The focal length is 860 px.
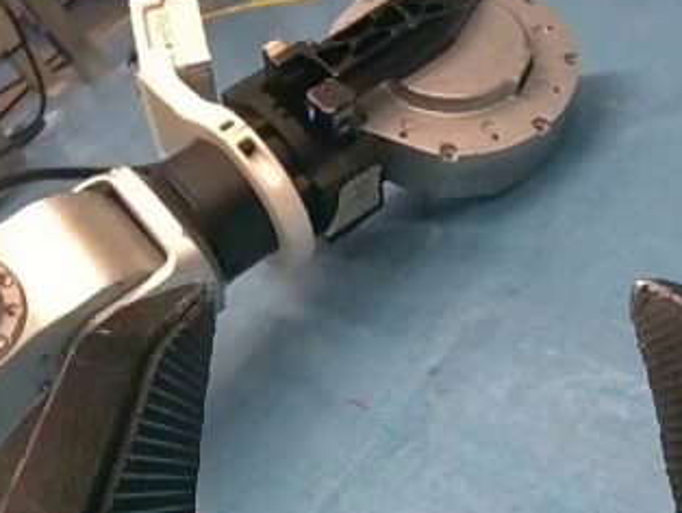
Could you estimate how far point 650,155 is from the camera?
0.935 feet

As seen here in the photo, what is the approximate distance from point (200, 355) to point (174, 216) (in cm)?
18.3

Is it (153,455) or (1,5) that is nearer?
(153,455)

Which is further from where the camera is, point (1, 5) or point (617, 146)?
point (1, 5)

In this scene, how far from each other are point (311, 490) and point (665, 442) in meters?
0.166

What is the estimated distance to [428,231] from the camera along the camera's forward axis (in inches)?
12.58

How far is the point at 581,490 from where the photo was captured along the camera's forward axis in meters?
0.205

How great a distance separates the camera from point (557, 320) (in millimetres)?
251

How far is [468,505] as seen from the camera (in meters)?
0.218

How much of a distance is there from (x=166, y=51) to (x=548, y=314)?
0.164 m

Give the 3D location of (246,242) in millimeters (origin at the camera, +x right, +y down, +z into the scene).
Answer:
(-32, -5, 288)

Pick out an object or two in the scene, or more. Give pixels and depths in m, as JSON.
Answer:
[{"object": "closed motor housing", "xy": [481, 109], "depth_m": 0.300}]

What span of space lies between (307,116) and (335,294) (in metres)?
0.068

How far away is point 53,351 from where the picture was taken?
0.252m

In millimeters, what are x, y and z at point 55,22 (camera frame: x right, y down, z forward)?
(-287, -235, 847)

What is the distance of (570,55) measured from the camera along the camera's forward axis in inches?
12.33

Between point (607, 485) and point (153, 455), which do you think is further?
point (607, 485)

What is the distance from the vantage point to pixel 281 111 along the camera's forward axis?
0.300 m
